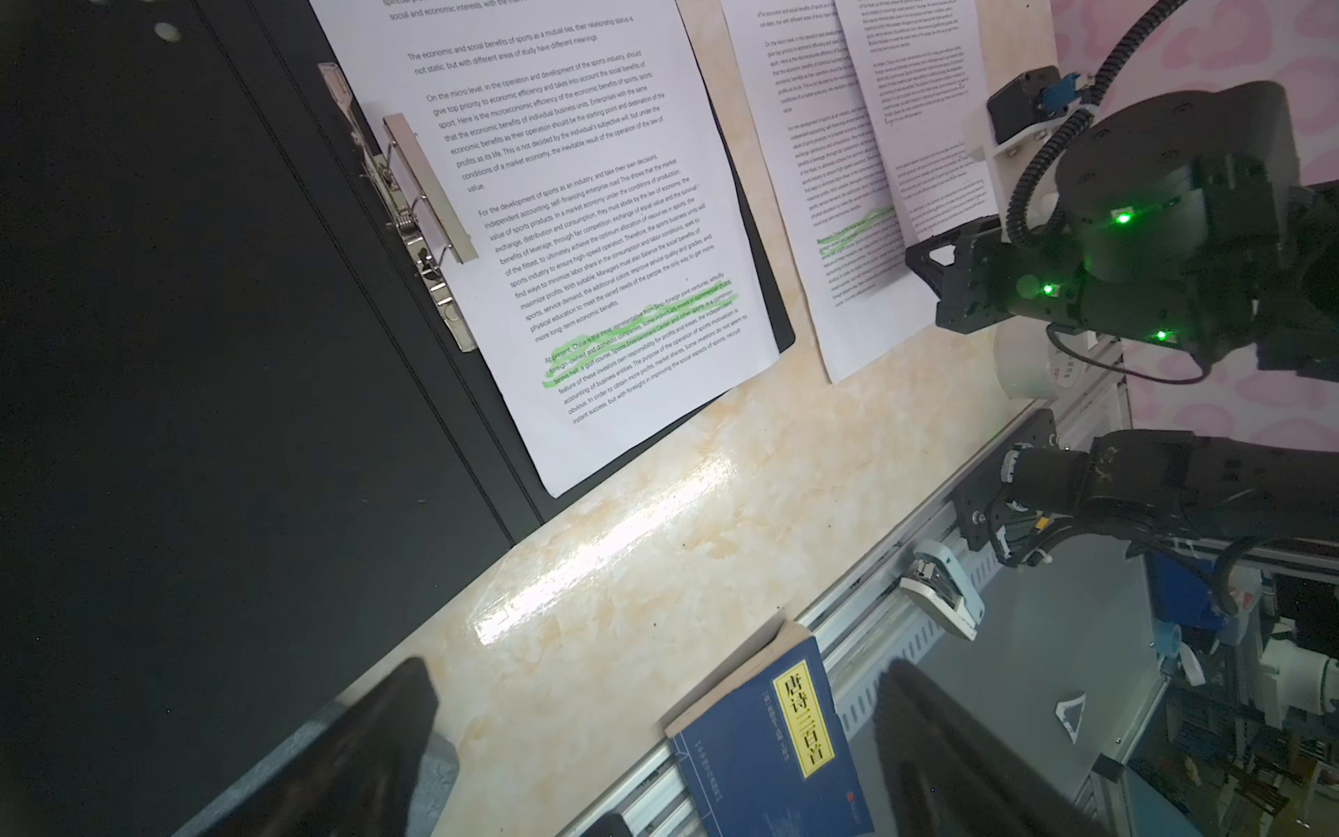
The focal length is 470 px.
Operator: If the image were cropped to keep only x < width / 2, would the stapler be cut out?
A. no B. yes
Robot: B.
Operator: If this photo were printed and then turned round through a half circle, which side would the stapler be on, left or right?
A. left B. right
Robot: A.
